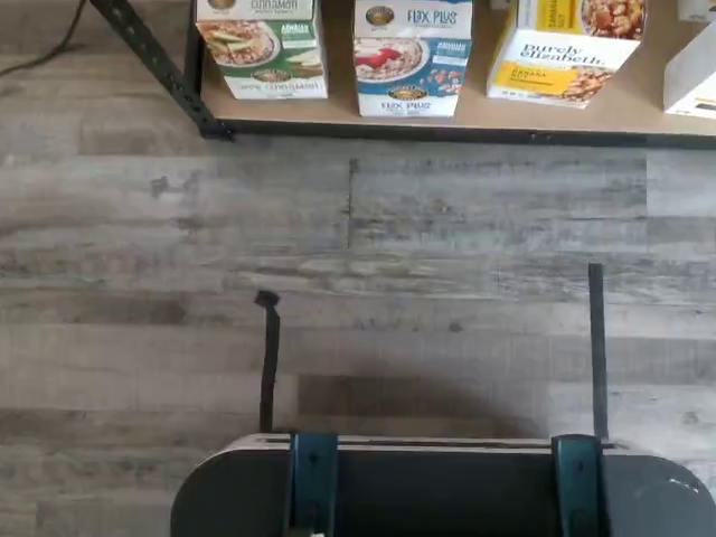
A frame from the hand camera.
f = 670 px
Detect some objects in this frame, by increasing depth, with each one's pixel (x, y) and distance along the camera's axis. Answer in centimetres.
- blue cereal box: [411, 57]; 74.2 cm
- white yellow granola box: [548, 52]; 74.3 cm
- white yellow granola box: [263, 49]; 76.1 cm
- white box: [690, 76]; 83.8 cm

